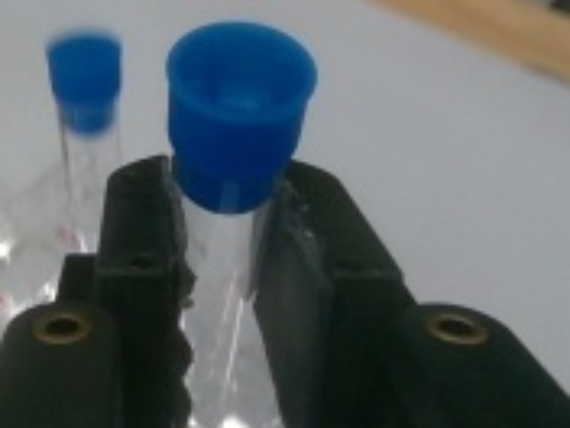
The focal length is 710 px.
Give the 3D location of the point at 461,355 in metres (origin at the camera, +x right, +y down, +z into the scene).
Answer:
(0.016, 0.013, 0.070)

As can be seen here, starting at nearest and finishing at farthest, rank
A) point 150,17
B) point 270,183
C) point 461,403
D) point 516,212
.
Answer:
1. point 461,403
2. point 270,183
3. point 516,212
4. point 150,17

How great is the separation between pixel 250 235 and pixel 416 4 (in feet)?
1.233

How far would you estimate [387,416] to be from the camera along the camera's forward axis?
0.262 ft

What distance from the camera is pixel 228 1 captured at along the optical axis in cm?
37.6

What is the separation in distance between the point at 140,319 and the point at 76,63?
0.084 meters

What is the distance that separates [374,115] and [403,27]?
0.077 m

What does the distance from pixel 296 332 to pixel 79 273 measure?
26 millimetres

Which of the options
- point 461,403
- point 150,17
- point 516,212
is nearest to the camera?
point 461,403

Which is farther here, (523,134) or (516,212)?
(523,134)

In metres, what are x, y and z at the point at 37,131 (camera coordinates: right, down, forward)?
(-0.106, -0.035, 0.289)

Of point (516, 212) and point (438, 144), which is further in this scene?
point (438, 144)

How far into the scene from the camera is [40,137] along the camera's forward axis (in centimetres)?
28.7

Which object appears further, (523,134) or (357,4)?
(357,4)

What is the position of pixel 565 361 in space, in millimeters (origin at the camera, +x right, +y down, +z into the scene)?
(90, 48, 256)

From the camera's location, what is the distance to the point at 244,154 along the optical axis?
0.247 ft

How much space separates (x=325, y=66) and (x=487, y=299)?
0.140m

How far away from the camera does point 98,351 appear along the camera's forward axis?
6.4 cm

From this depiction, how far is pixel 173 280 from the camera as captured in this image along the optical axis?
0.077m

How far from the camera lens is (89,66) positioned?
141mm

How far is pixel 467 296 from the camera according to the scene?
0.267 meters

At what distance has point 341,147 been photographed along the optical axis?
0.311 meters

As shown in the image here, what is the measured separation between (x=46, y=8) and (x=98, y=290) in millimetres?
317
